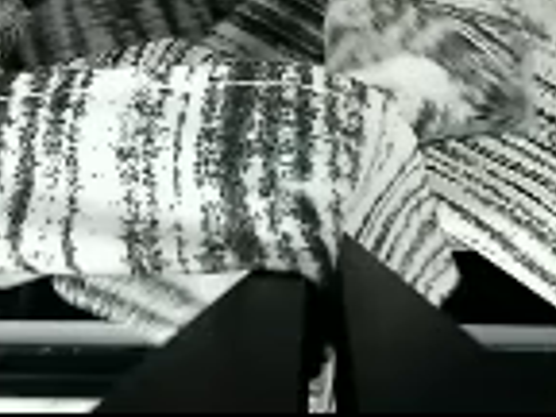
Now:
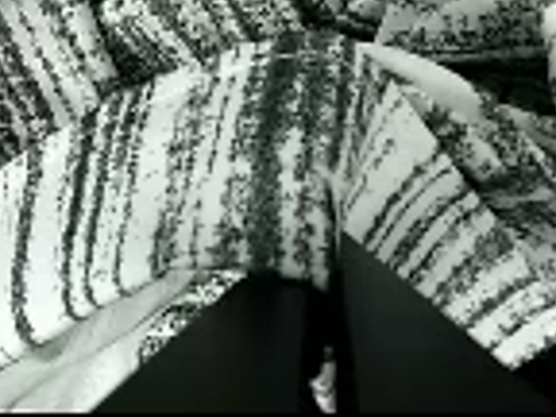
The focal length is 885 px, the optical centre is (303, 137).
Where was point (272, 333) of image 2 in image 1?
on the gripper
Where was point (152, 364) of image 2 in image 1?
on the gripper
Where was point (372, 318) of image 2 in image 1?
on the gripper
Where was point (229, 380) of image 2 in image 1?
on the gripper
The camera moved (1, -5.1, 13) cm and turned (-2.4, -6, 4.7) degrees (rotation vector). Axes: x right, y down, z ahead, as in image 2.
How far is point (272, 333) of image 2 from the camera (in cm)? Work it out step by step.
Match in image 1: it moves with the camera, so can't triangulate
Depth ~ 11.6 cm
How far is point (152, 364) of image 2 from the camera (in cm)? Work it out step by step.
Match in image 1: it moves with the camera, so can't triangulate
Depth ~ 10.4 cm
